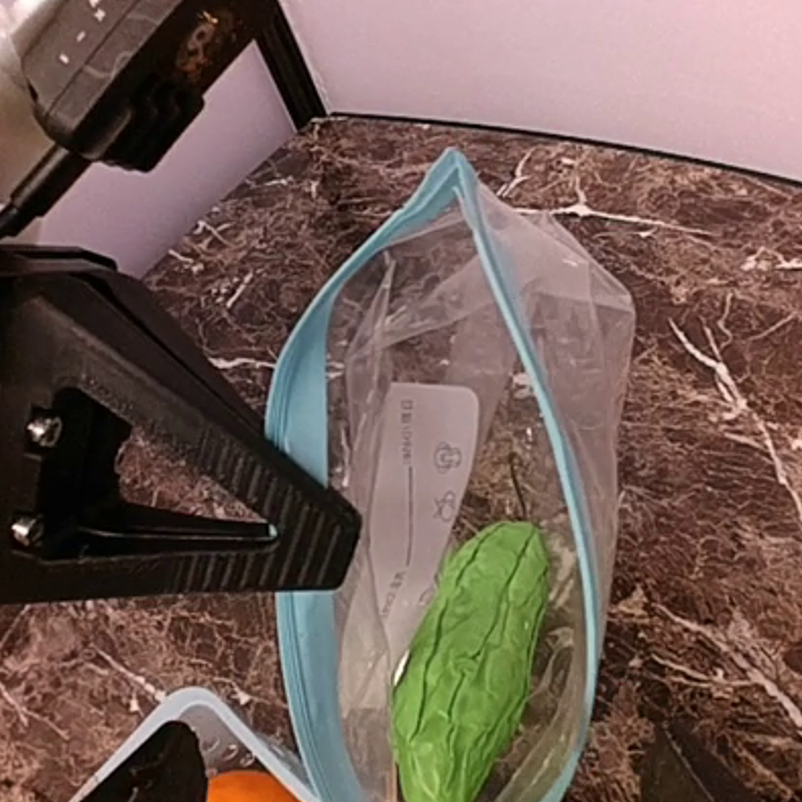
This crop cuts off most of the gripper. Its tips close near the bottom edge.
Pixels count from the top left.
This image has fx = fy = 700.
Prompt: Which way to the green vegetable from the tool tip, left or right?
Response: right

Prompt: Along the viewing direction, how far away is the green vegetable in cm?
Response: 19.5

